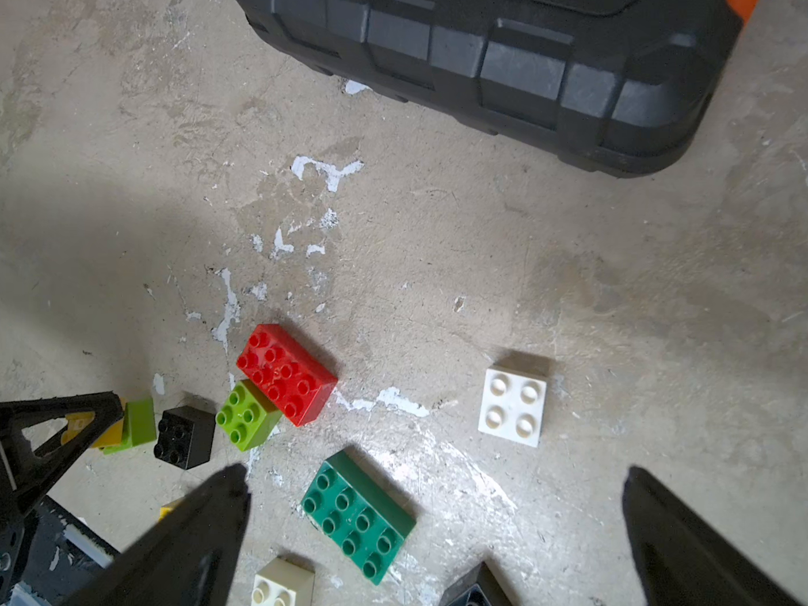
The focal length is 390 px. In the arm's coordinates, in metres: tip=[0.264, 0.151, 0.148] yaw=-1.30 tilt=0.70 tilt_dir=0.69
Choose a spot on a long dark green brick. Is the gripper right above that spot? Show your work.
Long dark green brick: at (354, 512)
Spot straight below the gripper: (501, 410)
Error right in the picture: about -0.088 m
Error up in the picture: about -0.060 m
Picture right, in the arm's axes = (cos(yaw), sin(yaw)) = (cos(-1.30), sin(-1.30)) = (0.267, -0.964)
Picture up, in the arm's axes = (-sin(yaw), cos(yaw)) = (0.964, 0.267)
Move = error right * picture right + error up * picture up = -0.088 * (0.267, -0.964) + (-0.060) * (0.964, 0.267) = (-0.081, 0.069) m
New position = tip + move = (0.264, 0.151) + (-0.081, 0.069) = (0.183, 0.220) m
Distance to move = sqrt((-0.081)^2 + 0.069^2) = 0.106 m
Lined up (within 0.02 m)? 0.106 >= 0.02, so no
